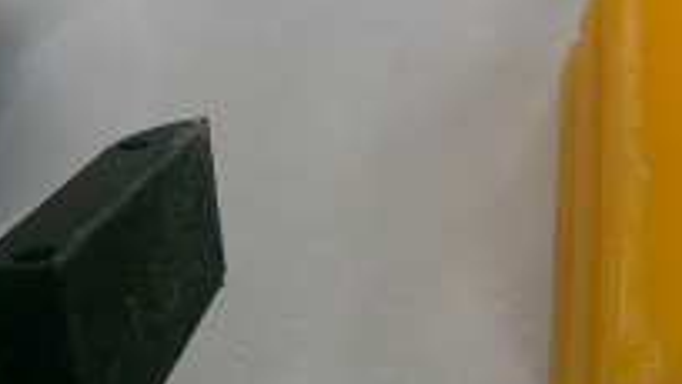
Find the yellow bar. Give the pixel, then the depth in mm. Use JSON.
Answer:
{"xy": [656, 181], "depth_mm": 137}

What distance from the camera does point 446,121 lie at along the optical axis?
22.1cm

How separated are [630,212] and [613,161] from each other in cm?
1.2

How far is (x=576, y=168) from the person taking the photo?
180 millimetres

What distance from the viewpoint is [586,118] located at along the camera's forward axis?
0.171m

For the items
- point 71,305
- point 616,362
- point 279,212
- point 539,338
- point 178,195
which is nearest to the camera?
point 71,305

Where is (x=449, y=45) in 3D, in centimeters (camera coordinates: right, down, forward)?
(3.5, -4.7, 22.9)

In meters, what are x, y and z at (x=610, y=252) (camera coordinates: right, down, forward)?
(0.053, 0.012, 0.137)

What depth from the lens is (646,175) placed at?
5.41 inches

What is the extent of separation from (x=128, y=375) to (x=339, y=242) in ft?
0.427

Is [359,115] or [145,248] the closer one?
[145,248]

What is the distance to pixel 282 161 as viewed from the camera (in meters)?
0.223

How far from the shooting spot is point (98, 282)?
0.079m

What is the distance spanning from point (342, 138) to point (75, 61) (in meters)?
0.089

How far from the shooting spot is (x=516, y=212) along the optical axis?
20.9cm

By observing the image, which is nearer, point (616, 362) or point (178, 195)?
point (178, 195)

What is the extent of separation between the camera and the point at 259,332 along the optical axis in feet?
0.678
